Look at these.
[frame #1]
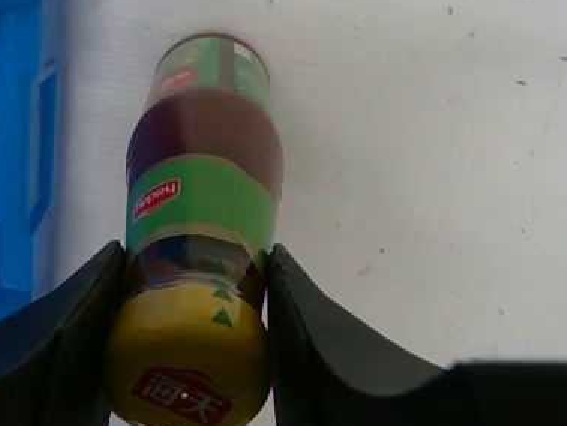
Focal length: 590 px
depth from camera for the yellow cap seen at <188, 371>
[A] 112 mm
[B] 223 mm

A

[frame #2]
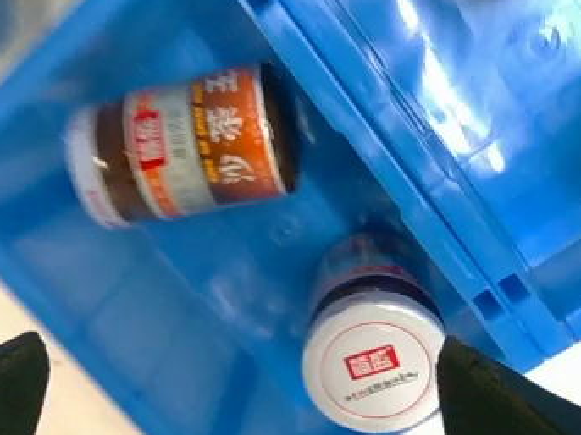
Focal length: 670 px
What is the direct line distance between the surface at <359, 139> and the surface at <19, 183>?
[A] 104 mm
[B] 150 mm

B

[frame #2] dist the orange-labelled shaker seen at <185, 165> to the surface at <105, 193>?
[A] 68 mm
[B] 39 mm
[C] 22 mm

B

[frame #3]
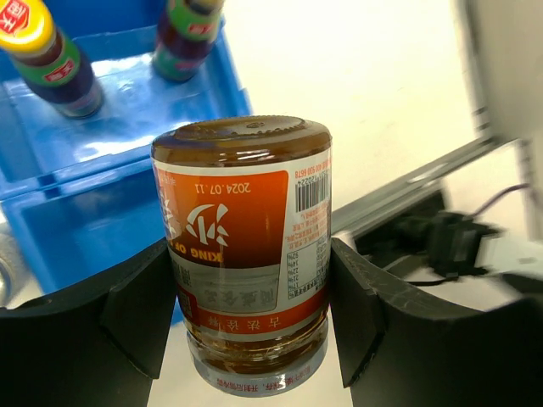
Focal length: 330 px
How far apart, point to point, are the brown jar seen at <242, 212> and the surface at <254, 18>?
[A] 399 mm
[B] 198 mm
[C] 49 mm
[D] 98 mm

A

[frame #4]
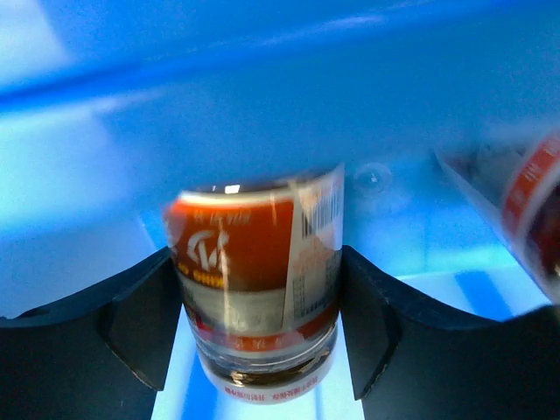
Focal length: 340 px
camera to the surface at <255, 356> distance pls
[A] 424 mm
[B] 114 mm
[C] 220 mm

B

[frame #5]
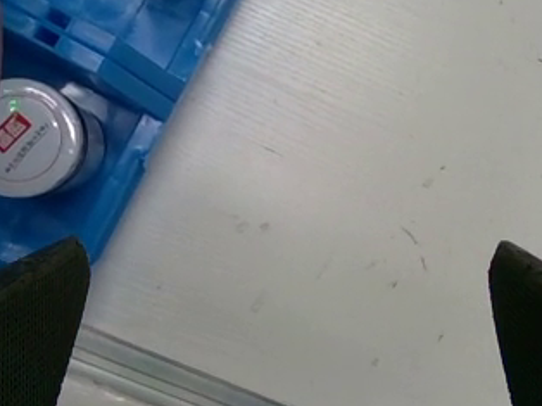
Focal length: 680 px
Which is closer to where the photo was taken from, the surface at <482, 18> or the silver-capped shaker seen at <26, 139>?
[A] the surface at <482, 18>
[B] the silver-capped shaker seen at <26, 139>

B

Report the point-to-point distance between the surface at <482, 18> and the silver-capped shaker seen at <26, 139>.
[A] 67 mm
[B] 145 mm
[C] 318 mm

C

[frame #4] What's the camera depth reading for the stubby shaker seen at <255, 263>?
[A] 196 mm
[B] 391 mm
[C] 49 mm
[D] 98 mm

D

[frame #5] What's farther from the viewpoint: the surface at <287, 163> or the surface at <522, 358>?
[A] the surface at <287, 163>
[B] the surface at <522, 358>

A

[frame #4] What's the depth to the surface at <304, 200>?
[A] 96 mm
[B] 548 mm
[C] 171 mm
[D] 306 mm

A

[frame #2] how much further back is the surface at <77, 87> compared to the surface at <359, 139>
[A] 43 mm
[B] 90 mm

A

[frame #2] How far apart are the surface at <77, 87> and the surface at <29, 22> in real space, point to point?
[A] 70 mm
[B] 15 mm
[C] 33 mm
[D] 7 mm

A

